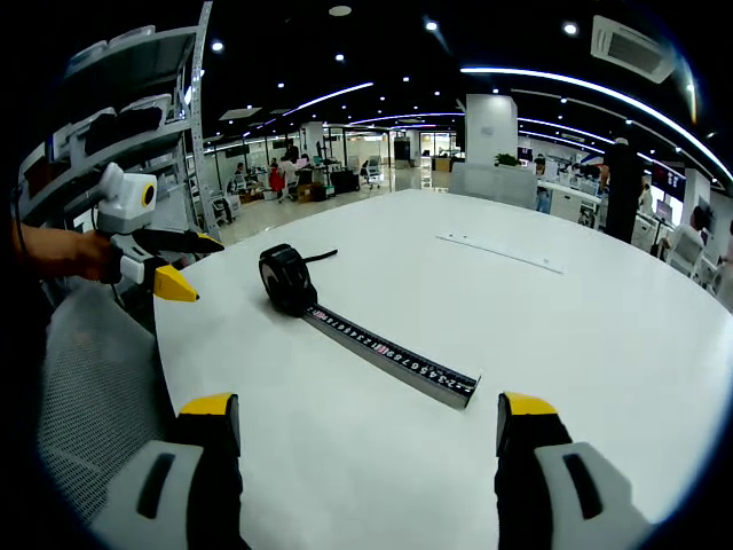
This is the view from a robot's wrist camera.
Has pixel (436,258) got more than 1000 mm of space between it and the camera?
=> no
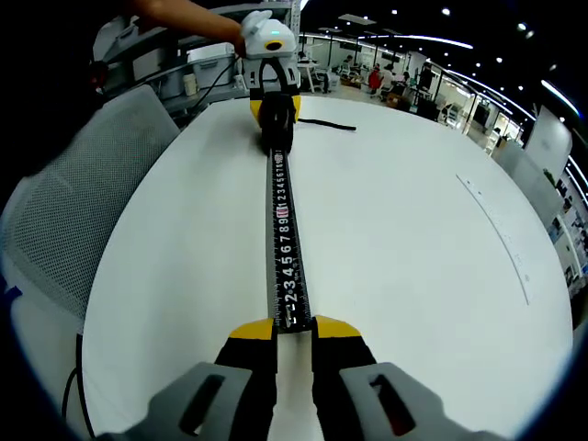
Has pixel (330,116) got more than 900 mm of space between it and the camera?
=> no
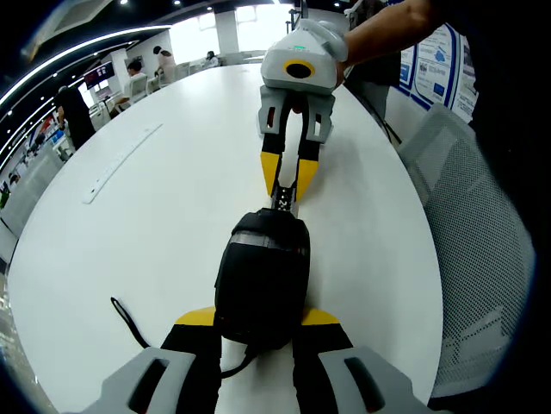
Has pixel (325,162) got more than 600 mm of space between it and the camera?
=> no
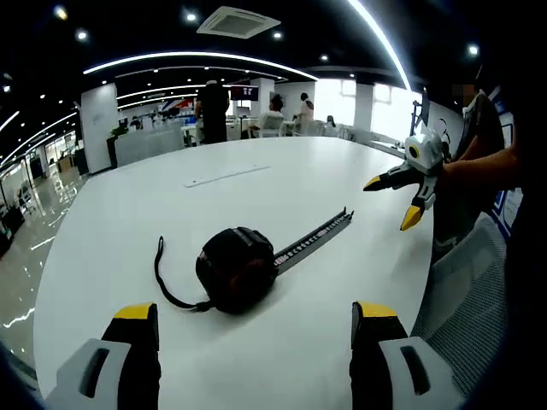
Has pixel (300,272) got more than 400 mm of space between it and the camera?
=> no
